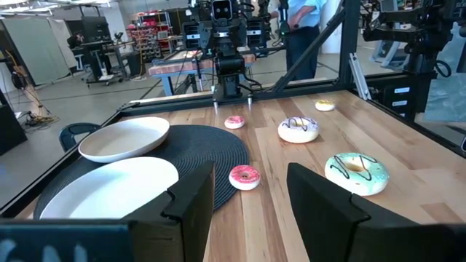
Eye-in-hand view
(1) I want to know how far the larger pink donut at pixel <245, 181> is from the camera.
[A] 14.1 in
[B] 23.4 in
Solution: [A] 14.1 in
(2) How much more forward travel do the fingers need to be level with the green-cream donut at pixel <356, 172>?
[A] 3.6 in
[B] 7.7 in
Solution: [B] 7.7 in
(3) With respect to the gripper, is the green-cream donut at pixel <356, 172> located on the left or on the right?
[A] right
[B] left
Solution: [A] right
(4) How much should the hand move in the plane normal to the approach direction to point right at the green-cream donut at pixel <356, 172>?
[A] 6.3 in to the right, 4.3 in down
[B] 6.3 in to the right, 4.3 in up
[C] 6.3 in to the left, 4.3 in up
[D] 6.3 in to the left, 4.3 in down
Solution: [A] 6.3 in to the right, 4.3 in down
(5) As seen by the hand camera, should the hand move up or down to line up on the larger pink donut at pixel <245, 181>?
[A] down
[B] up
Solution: [A] down
